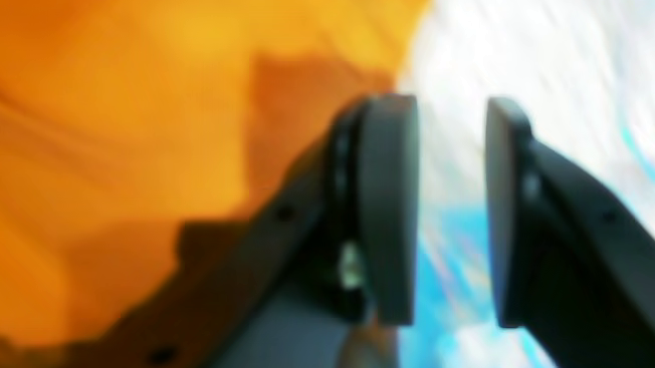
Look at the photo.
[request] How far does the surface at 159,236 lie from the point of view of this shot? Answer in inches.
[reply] 7.5
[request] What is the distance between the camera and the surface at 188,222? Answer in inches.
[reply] 7.6
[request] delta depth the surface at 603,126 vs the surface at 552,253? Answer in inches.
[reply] 5.4
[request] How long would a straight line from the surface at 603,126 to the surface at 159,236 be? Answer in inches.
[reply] 7.0
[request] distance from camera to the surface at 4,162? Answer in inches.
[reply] 7.2
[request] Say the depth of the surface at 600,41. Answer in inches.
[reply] 8.5
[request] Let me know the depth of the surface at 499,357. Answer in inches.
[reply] 8.6
